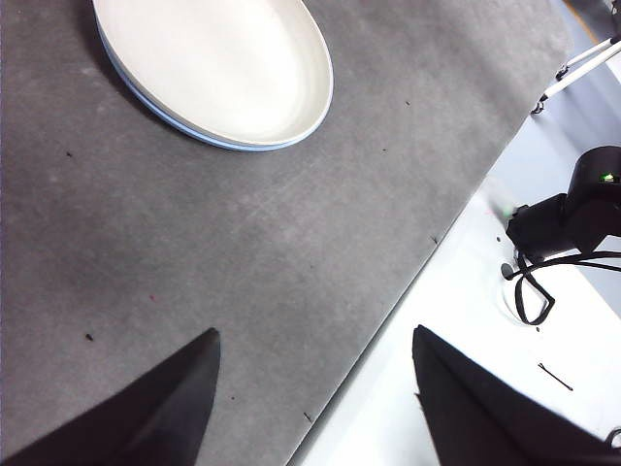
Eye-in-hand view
### sideways move needed to align with the white plate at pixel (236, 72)?
1: 0.071 m left
2: 0.071 m right
1

### Based on the hand-eye camera, up or down to aim at the white plate?
1: up
2: down
1

### Along the gripper's pointing direction, how far is the fingertip plane from the white plate?
1: 0.300 m
2: 0.186 m
3: 0.115 m
4: 0.485 m
1

